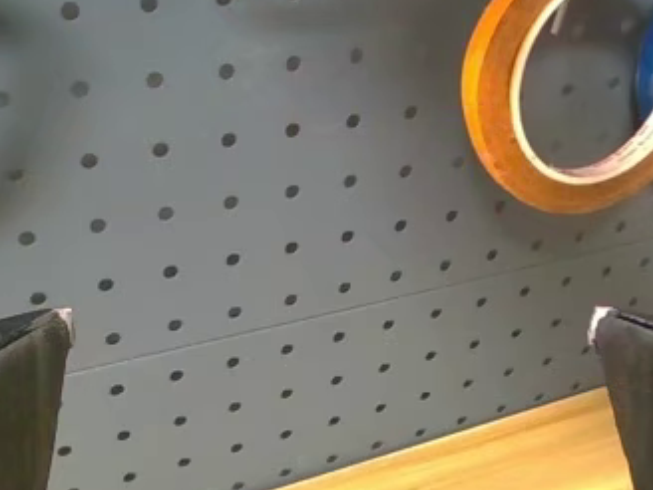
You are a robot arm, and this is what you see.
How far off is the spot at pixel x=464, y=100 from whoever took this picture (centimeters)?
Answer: approx. 28.9 cm
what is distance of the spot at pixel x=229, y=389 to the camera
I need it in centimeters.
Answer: approx. 32.8 cm
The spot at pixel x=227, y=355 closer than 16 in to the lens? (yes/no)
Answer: yes
